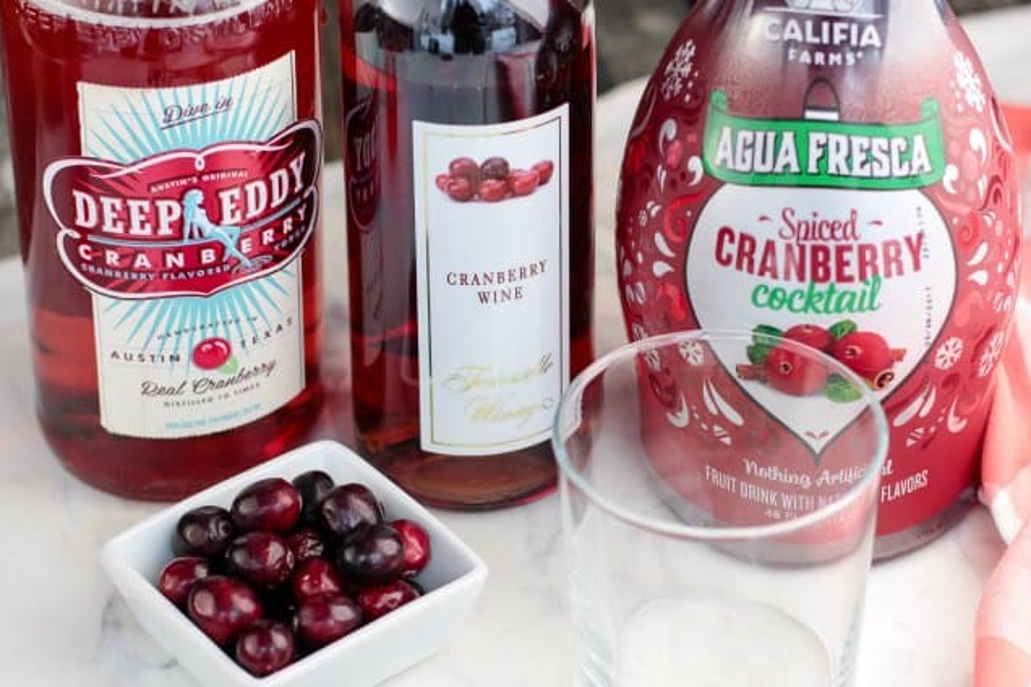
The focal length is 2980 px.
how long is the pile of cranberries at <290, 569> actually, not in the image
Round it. That's around 7 centimetres.
